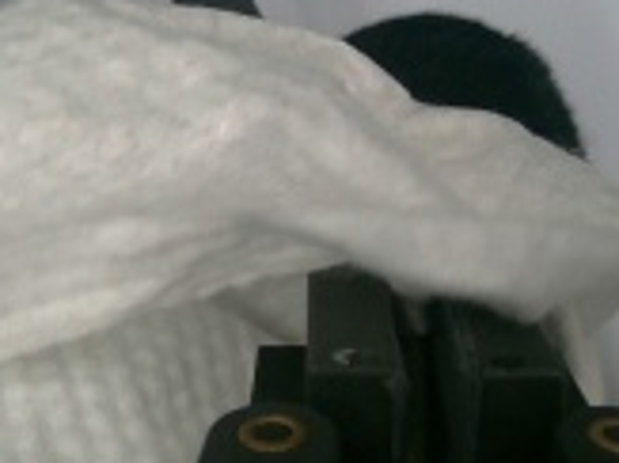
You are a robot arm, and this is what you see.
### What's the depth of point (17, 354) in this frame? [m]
0.097 m

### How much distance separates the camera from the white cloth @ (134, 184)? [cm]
9.0 cm

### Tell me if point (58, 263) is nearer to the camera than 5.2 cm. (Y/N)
N

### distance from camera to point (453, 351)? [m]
0.082 m

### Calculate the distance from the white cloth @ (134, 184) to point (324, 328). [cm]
2.6 cm

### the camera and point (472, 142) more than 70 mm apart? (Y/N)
Y

